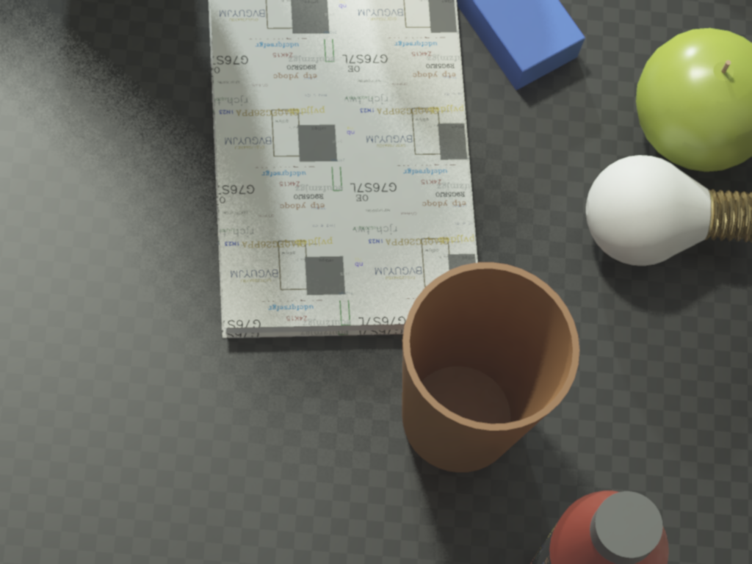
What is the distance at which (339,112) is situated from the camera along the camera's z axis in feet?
4.065

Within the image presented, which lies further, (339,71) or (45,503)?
(339,71)

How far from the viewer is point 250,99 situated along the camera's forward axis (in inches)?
48.67

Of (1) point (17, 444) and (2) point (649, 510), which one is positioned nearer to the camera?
(2) point (649, 510)

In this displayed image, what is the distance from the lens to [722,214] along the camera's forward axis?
1.218 m

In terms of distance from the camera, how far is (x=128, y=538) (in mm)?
1163

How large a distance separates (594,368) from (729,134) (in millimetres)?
136

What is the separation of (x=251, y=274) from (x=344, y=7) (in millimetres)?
158

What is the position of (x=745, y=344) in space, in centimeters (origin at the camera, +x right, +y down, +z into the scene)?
(18.9, 3.2, 123.3)

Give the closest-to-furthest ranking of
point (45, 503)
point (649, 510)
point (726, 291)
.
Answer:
point (649, 510) → point (45, 503) → point (726, 291)

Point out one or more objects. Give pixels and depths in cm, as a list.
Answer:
- bottle (607, 532): 105.7 cm
- cup (483, 363): 120.0 cm

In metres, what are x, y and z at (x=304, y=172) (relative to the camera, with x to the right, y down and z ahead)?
(-0.036, -0.056, 1.225)

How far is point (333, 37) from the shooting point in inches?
49.37

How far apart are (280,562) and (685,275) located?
0.852 feet

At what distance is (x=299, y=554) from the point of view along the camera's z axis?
1.169 metres

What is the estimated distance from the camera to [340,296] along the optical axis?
1.203m

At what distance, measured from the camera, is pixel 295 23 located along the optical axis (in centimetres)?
125.5

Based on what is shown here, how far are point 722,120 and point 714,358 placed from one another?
4.77 inches
